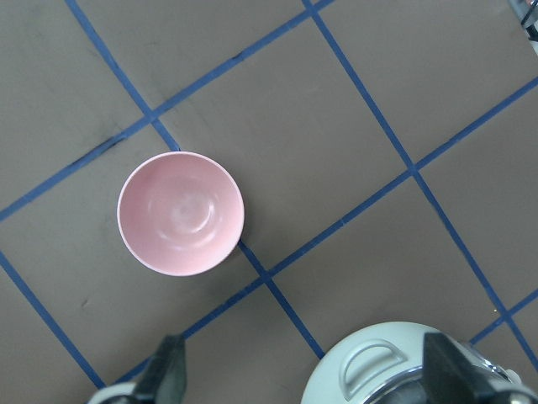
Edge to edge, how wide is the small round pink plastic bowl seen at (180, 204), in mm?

136

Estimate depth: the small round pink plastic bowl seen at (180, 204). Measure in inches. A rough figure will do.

19

